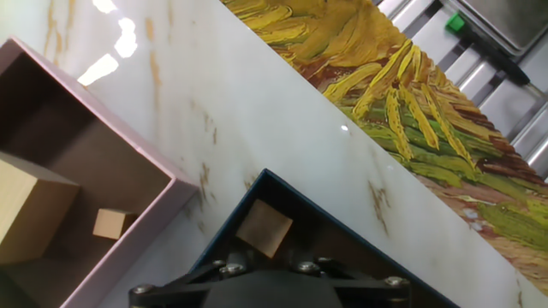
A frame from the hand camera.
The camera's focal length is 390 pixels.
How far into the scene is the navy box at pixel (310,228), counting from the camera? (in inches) 11.8 in
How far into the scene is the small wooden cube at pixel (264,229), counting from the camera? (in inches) 11.4 in
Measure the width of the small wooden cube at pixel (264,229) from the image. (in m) 0.032 m
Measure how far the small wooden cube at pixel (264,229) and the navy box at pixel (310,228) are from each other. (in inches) 1.5 in
